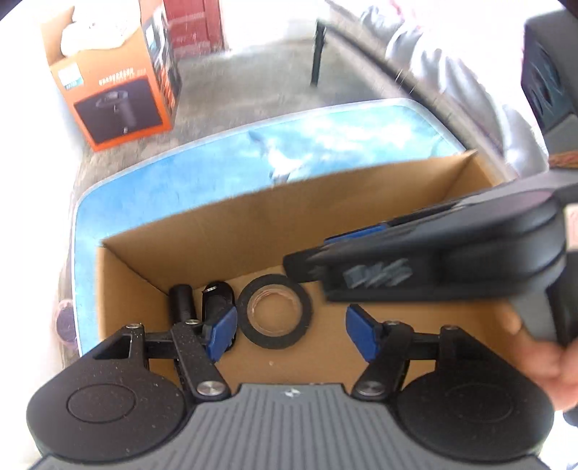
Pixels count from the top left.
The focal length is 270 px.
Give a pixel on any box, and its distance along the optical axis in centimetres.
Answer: x=253, y=231, 20.2 centimeters
